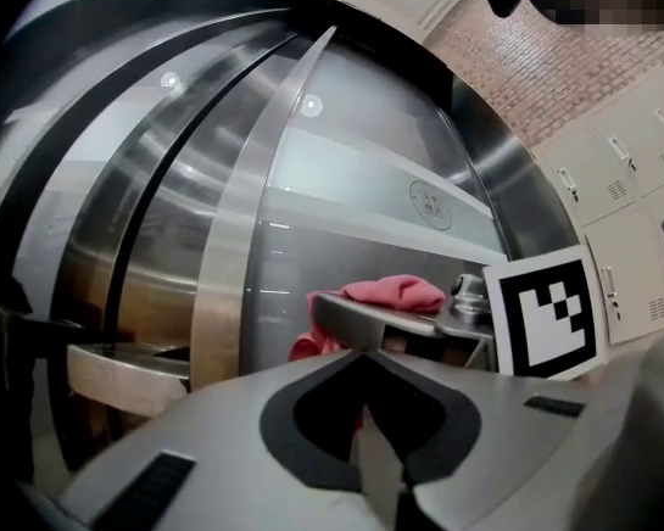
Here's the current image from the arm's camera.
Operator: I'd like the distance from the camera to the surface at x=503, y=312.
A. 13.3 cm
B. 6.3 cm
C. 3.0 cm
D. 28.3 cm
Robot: B
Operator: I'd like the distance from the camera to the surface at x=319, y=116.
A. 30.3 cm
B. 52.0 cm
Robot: A
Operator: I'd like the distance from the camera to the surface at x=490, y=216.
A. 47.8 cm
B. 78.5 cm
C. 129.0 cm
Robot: A
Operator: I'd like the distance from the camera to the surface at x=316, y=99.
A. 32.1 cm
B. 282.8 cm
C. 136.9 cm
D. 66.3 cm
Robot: A
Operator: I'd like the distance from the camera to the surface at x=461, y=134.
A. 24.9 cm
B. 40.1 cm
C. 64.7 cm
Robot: C
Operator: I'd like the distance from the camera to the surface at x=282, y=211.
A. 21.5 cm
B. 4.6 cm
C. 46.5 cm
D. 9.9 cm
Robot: A
